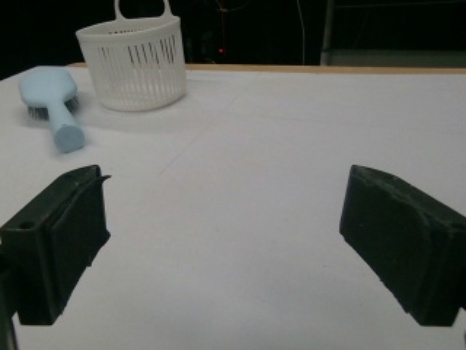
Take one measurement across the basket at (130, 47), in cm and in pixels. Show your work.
Real size ≈ 11.6 cm
Edges: (86, 60), (182, 49)
Apparent size = √((182 - 86)² + (60 - 49)²) = 97 px
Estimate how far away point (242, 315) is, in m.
0.16
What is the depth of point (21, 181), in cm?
29.3
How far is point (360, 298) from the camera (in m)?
0.16
